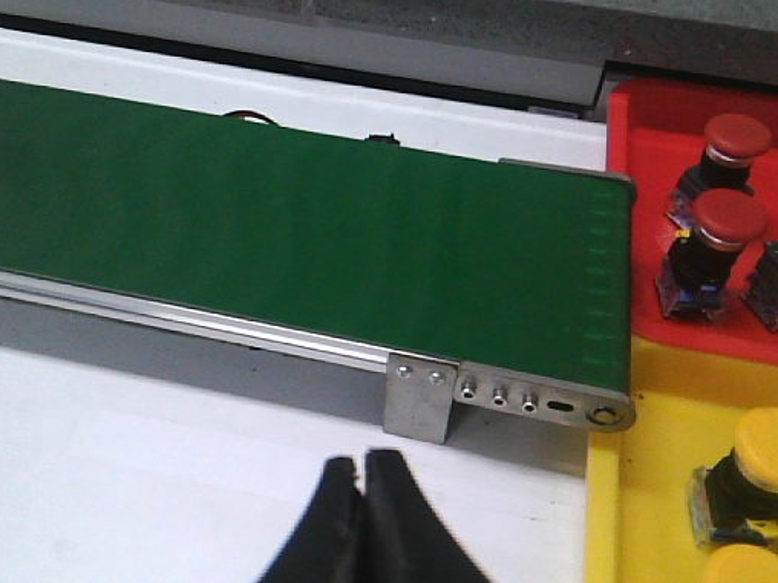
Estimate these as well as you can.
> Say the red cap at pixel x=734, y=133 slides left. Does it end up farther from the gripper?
No.
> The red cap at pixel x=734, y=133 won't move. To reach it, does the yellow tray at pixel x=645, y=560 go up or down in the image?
Up.
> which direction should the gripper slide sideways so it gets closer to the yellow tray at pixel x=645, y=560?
Right.
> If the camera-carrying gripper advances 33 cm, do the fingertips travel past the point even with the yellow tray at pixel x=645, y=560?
Yes.
